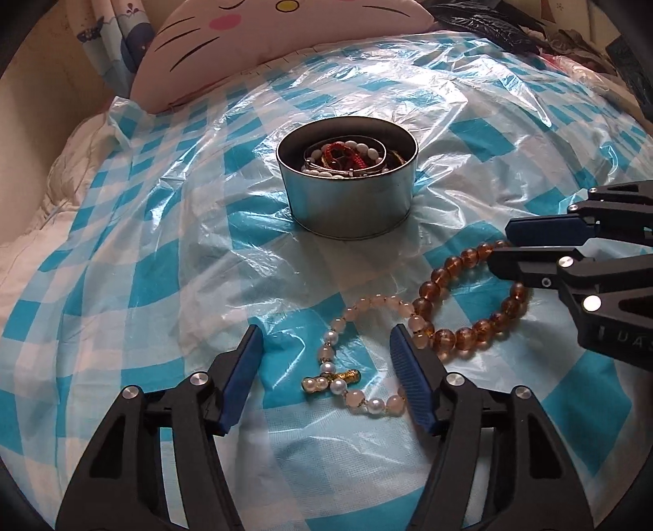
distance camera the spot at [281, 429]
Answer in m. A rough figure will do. 0.08 m
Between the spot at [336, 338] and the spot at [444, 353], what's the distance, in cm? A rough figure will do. 5 cm
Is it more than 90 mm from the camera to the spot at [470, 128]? Yes
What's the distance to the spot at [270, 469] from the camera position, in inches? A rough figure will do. 3 in
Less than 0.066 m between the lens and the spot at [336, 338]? No
